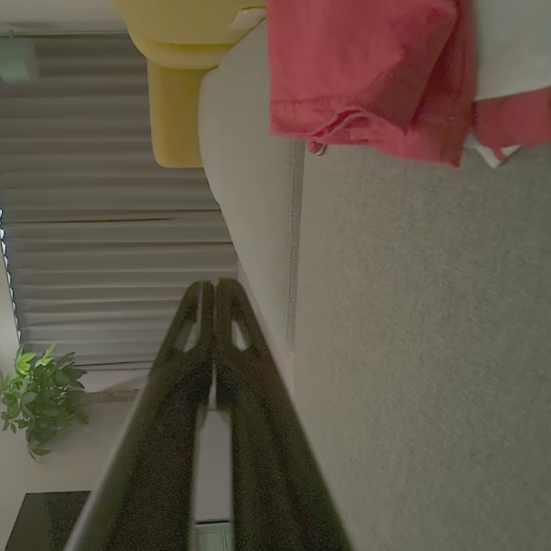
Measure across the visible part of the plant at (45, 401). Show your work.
Real size: about 58.2 cm
Edge pixels: (2, 404), (79, 399)
Size in pixels = sqrt((79 - 2)^2 + (404 - 399)^2) = 77 px
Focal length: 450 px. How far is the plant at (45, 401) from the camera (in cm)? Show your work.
Depth = focal length * real size / size in pixels = 450 * 58.2 / 77 = 340.1 cm
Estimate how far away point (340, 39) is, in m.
0.168
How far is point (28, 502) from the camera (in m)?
2.933
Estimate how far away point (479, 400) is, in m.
0.171
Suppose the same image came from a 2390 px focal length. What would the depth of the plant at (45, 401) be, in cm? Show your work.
Depth = focal length * real size / size in pixels = 2390 * 58.2 / 77 = 1806.5 cm
